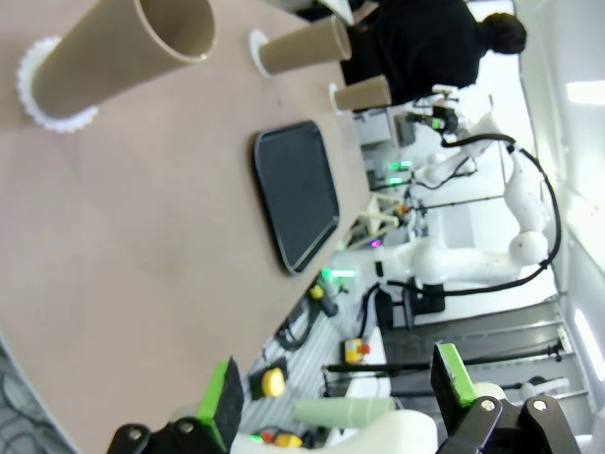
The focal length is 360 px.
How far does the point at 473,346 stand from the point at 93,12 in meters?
4.36

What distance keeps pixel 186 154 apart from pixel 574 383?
4.41 metres

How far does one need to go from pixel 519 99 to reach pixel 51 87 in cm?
435.1

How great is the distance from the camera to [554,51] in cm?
290.8

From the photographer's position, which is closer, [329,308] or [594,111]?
[329,308]

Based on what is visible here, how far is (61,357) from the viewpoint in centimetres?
24.2

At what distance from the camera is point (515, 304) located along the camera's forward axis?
3.69 metres

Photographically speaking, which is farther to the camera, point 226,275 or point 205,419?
point 226,275

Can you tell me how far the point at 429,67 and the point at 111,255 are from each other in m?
1.38

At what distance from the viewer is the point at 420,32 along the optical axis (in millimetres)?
1236

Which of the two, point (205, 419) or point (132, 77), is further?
point (132, 77)

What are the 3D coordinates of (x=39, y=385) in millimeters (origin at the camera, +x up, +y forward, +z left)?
(-130, 216, 216)

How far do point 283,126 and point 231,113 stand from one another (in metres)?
0.15

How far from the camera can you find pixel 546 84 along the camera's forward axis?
327.5cm

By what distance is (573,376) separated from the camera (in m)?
2.96

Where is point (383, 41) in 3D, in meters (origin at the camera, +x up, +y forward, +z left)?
(0.748, 1.290, -0.325)

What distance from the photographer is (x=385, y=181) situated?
105.32 inches

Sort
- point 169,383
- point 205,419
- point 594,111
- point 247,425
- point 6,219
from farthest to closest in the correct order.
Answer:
1. point 594,111
2. point 247,425
3. point 169,383
4. point 6,219
5. point 205,419

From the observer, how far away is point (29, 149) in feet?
0.77

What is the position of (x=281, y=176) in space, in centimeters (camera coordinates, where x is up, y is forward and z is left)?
(9.3, 65.1, 3.9)

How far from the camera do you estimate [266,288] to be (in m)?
0.56

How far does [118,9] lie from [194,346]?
35.8cm

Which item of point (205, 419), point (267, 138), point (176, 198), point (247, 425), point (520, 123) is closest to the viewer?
point (205, 419)
